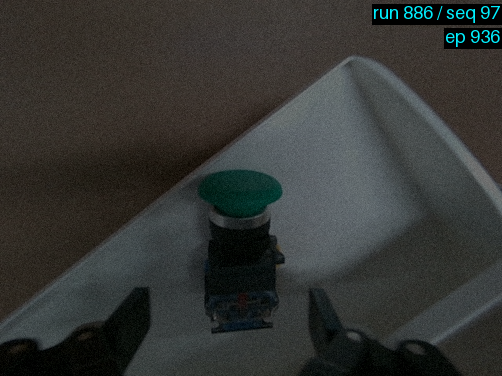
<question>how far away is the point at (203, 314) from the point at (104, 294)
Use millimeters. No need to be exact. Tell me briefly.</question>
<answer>Approximately 67 millimetres.</answer>
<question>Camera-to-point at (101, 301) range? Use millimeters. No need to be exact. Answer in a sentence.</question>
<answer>The depth is 198 millimetres.</answer>
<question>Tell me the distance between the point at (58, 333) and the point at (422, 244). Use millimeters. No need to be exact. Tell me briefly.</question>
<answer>Straight line: 254 millimetres.</answer>
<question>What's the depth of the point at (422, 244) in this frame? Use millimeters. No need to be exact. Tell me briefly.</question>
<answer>Around 209 millimetres.</answer>
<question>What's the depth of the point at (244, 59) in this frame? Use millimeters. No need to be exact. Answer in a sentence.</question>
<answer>The point at (244, 59) sits about 221 millimetres away.</answer>
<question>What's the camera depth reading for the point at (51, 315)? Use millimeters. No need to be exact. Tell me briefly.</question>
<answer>194 millimetres, roughly.</answer>
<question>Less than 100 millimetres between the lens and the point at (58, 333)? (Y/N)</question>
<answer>N</answer>
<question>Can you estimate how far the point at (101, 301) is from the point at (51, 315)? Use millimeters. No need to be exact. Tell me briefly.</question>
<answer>Looks like 32 millimetres.</answer>
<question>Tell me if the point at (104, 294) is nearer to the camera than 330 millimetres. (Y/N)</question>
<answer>Y</answer>
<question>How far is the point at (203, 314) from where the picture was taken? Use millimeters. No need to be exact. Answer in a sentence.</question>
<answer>Its depth is about 213 millimetres.</answer>
